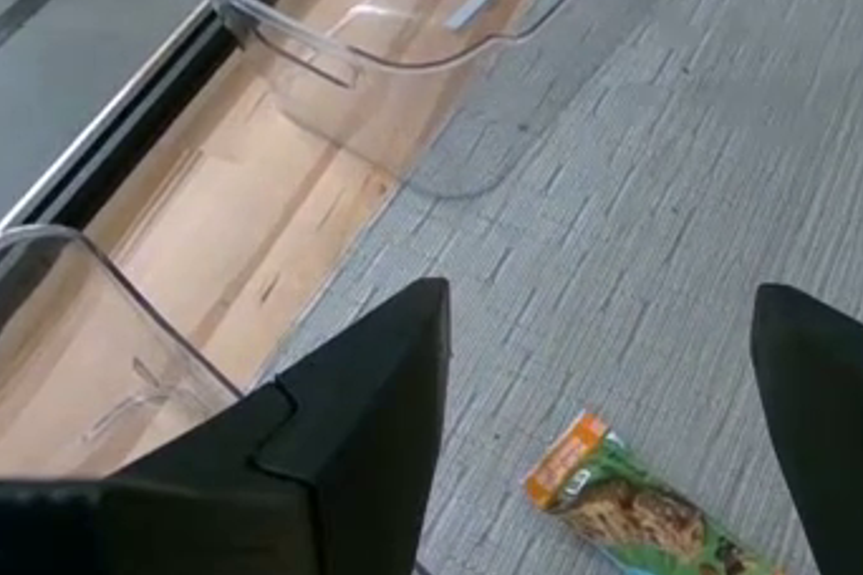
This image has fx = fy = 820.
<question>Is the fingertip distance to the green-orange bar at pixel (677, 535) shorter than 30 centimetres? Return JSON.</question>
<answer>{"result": true}</answer>
